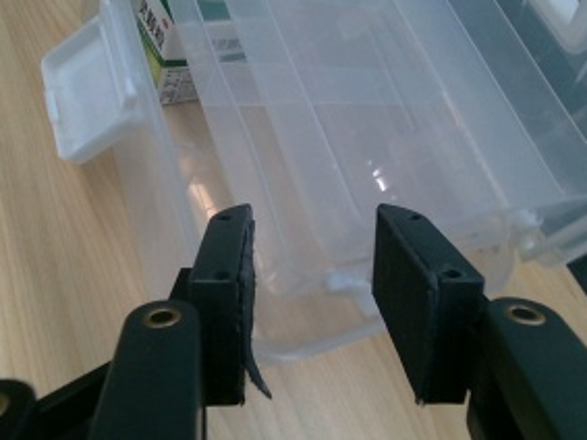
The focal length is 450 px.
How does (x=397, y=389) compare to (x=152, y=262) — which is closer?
(x=152, y=262)

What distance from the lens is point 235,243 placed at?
87mm

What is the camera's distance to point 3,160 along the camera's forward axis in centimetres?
25.6

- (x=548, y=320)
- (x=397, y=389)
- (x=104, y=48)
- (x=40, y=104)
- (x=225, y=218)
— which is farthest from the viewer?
(x=397, y=389)

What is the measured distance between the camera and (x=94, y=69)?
229 mm

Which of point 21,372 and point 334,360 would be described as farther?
point 334,360

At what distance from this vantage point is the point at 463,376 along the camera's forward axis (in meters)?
0.077

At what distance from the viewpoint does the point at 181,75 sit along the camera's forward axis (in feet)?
0.995

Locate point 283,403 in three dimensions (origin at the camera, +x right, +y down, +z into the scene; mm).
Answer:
(-6, 109, 269)

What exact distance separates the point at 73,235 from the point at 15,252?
1.21 inches

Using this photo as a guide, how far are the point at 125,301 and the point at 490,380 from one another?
0.223 meters

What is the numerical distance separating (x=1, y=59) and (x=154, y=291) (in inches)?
7.29

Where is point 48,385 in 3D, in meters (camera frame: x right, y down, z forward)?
(-0.121, 0.081, 0.219)

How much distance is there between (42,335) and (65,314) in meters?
0.015

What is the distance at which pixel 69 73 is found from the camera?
0.778 ft

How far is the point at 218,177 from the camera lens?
31.8 cm

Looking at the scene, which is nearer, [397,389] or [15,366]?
[15,366]

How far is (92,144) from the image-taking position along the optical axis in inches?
8.44

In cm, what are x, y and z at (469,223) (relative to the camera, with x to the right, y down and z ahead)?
(8.4, 0.1, 21.7)

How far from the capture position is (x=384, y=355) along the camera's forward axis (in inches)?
12.45

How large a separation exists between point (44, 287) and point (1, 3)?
209 mm

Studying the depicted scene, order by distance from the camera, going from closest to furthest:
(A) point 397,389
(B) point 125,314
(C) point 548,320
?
(C) point 548,320
(B) point 125,314
(A) point 397,389

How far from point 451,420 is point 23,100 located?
0.355 meters
